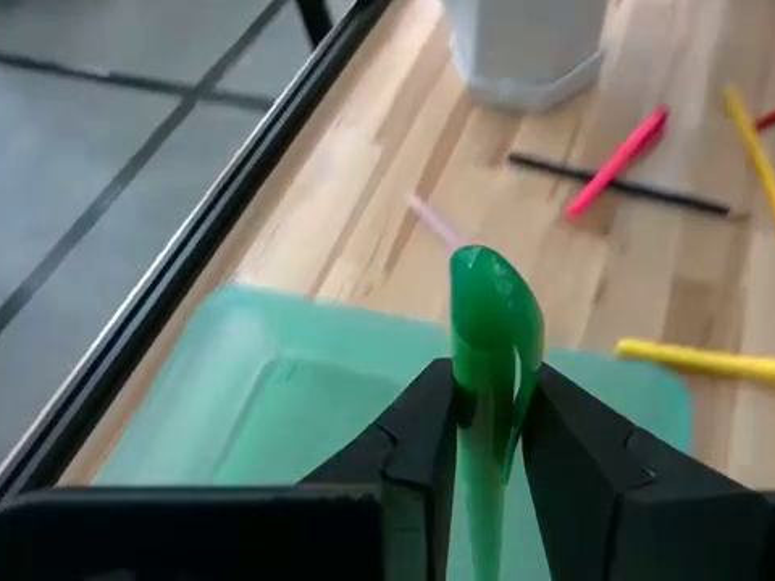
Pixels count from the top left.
Aligning with the dark pencil located at (620, 183). Lateral correction? Vertical correction? Answer: It needs 11.2 cm to the right and 0.3 cm up.
What distance along the pointing axis separates the jaws from the dark pencil located at (620, 183)? Answer: That'd be 28.3 cm.
The pale pink pen located at (433, 221): nearer than 60 cm to the end effector's fingertips? Answer: yes
Gripper-to-green pen located at (491, 323) alignment offset, please. Answer: Translate 0.3 cm to the left and 2.1 cm up.
